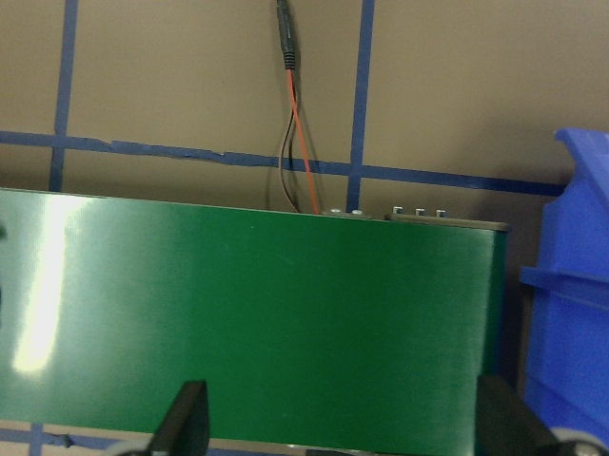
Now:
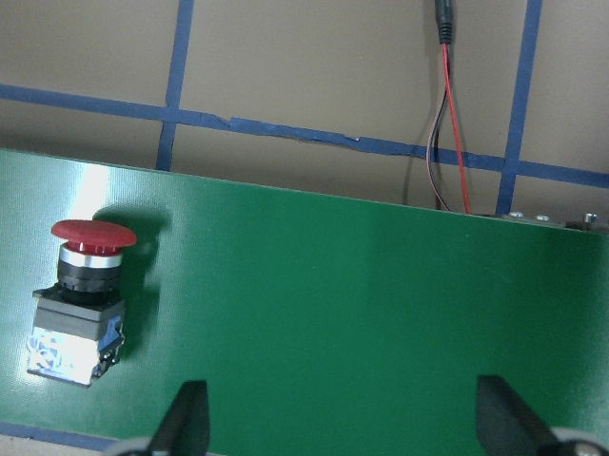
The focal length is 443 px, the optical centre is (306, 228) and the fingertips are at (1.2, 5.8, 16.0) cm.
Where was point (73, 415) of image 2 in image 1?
out of view
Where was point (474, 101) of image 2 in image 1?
[320, 117]
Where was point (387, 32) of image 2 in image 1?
[242, 62]
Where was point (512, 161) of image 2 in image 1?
[356, 166]
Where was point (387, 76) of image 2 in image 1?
[244, 99]
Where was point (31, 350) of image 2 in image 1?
out of view
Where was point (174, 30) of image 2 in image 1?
[59, 69]
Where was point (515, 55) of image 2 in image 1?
[353, 76]
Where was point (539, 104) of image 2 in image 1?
[376, 116]
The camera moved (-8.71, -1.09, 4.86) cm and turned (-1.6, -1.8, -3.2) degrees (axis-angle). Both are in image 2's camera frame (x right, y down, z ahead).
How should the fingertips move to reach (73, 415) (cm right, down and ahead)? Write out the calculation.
In image 1: out of view, so can't triangulate
Depth by eye ≈ 24.2 cm
Right of the camera = (x - centre x) · depth / focal length = (73 - 306) · 24.2 / 443 = -12.7 cm
Down from the camera = (y - centre y) · depth / focal length = (415 - 228) · 24.2 / 443 = 10.2 cm
From the fingertips = (right, down, depth) - fingertips = (-12.7, 10.2, 24.2) - (1.2, 5.8, 16.0) = (-13.9, 4.4, 8.2) cm
If I closed now, would that point be between the fingertips? no
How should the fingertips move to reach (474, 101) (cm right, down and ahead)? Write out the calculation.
In image 1: (320, 117)
Lens distortion: small
Without the rotation = (320, 117) rotated by (1.6, 1.8, 3.2) degrees = (341, 105)
Disparity in x = 341 - 474 = -133 px
Pixels from centre = 341 - 306 = 35 px
Depth = (focal length · move right - pixels from centre · move ahead) / disparity = (443 · (-8.71) - 35 · 4.86) / (-133) = (-3858.53 - 170.1) / (-133) = -4028.63 / (-133) = 30.3 cm
Right of the camera = (x - centre x) · depth / focal length = (474 - 306) · 30.3 / 443 = 11.5 cm
Down from the camera = (y - centre y) · depth / focal length = (101 - 228) · 30.3 / 443 = -8.7 cm
From the fingertips = (right, down, depth) - fingertips = (11.5, -8.7, 30.3) - (1.2, 5.8, 16.0) = (10.3, -14.5, 14.3) cm
If I closed now, would that point be between the fingertips? no
